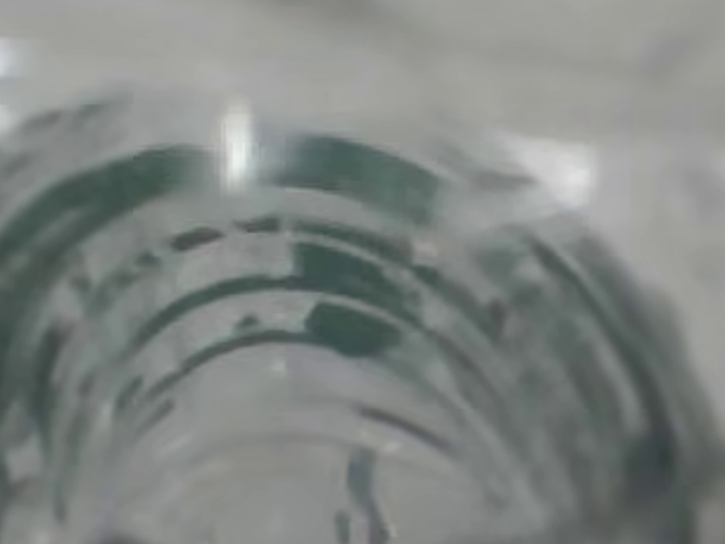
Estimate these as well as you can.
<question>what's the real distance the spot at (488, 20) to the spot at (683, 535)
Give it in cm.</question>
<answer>~28.2 cm</answer>
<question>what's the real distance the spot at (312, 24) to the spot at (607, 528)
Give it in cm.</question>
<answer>~26.6 cm</answer>
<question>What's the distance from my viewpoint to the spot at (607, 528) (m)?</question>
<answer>~0.093 m</answer>
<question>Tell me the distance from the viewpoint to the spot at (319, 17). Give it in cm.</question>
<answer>~34.2 cm</answer>
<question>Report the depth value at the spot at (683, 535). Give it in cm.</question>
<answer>~9.5 cm</answer>
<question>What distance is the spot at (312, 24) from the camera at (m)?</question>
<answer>~0.340 m</answer>
